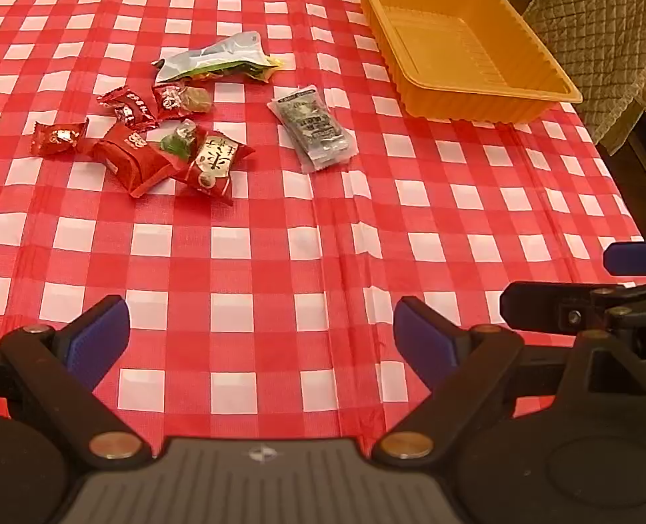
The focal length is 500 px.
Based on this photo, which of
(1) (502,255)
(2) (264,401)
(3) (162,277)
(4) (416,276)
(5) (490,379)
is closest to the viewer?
(5) (490,379)

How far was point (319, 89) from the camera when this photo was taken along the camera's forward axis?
18.36 inches

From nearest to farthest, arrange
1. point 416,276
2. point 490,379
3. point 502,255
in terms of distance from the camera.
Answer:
point 490,379
point 416,276
point 502,255

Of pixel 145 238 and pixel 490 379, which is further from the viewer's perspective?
pixel 145 238

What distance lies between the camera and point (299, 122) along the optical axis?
0.41 meters

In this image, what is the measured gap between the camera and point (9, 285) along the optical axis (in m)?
0.29

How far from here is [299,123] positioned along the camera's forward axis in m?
0.41

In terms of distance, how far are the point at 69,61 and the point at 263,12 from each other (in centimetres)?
23.6

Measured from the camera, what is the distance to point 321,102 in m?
0.43

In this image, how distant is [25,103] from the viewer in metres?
0.37

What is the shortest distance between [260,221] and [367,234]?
0.08 meters

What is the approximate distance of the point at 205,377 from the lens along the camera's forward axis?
0.30 metres

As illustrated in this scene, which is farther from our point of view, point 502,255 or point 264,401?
point 502,255

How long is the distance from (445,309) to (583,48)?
0.94 m

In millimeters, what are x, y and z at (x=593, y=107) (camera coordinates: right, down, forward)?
(619, -316, 961)

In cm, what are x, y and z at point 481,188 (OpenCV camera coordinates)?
(15.1, -6.5, 45.2)

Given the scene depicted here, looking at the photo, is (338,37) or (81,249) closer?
(81,249)

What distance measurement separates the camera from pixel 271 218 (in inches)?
14.78

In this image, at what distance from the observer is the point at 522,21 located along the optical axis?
0.54m

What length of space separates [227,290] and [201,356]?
0.168 feet

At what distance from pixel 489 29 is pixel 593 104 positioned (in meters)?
0.54

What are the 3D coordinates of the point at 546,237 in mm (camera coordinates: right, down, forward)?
(212, -17, 439)

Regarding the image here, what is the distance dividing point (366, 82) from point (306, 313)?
275 mm
